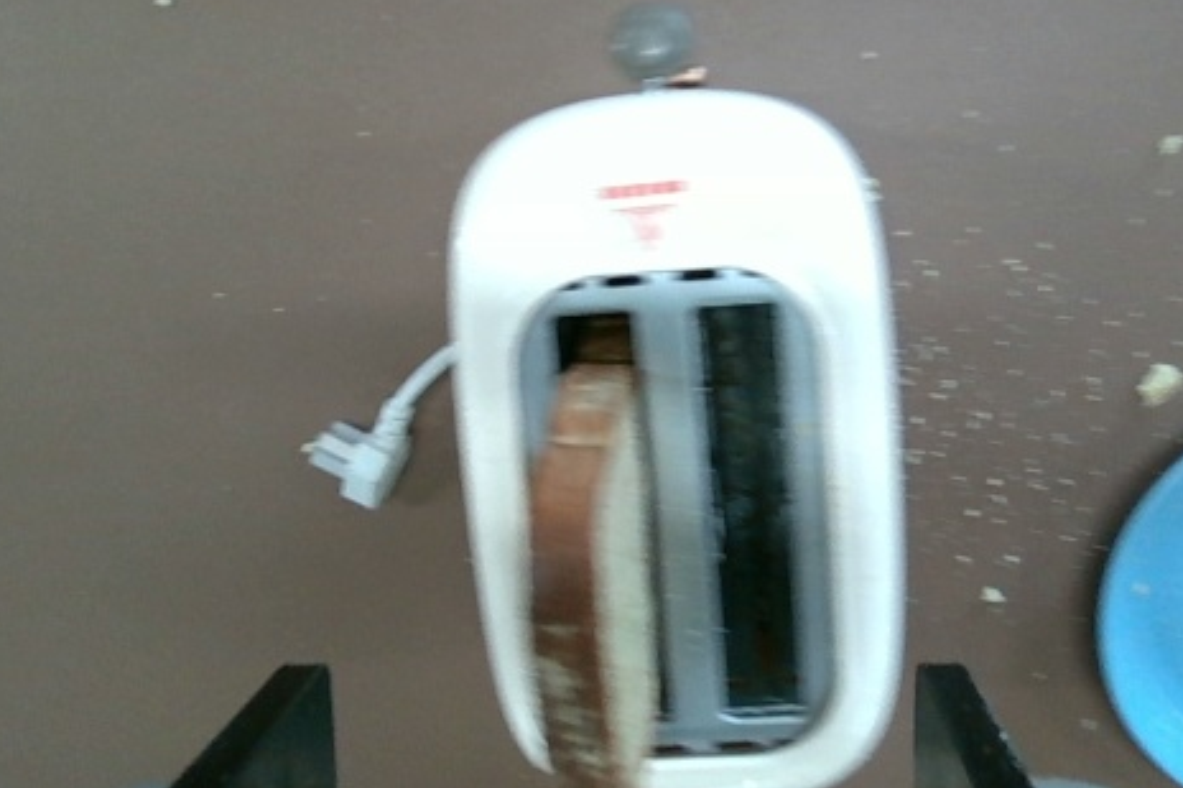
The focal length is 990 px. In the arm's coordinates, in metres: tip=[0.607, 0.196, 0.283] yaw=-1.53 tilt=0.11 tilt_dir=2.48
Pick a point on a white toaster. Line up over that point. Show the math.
White toaster: at (847, 276)
Going straight down, the gripper lands at: (684, 448)
Error right in the image ~ 0.048 m
Error up in the image ~ 0.050 m
Image right, in the arm's axes = (cos(yaw), sin(yaw)) = (cos(-1.53), sin(-1.53)) = (0.041, -0.999)
Image up, in the arm's axes = (-sin(yaw), cos(yaw)) = (0.999, 0.041)
Move = error right * image right + error up * image up = 0.048 * (0.041, -0.999) + 0.050 * (0.999, 0.041) = (0.052, -0.046) m
Target = tip + move = (0.607, 0.196) + (0.052, -0.046) = (0.659, 0.150) m
Length of the move = sqrt(0.052**2 + (-0.046)**2) = 0.069 m
Lined up before the move (within 0.02 m)? 0.069 >= 0.02, so no
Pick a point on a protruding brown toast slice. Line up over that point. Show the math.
Protruding brown toast slice: at (592, 582)
Going straight down, the gripper lands at: (684, 448)
Error right in the image ~ -0.015 m
Error up in the image ~ -0.008 m
Image right, in the arm's axes = (cos(yaw), sin(yaw)) = (cos(-1.53), sin(-1.53)) = (0.041, -0.999)
Image up, in the arm's axes = (-sin(yaw), cos(yaw)) = (0.999, 0.041)
Move = error right * image right + error up * image up = -0.015 * (0.041, -0.999) + (-0.008) * (0.999, 0.041) = (-0.009, 0.015) m
Target = tip + move = (0.607, 0.196) + (-0.009, 0.015) = (0.598, 0.211) m
Length of the move = sqrt((-0.009)**2 + 0.015**2) = 0.017 m
Lined up before the move (within 0.02 m)? 0.017 < 0.02, so yes
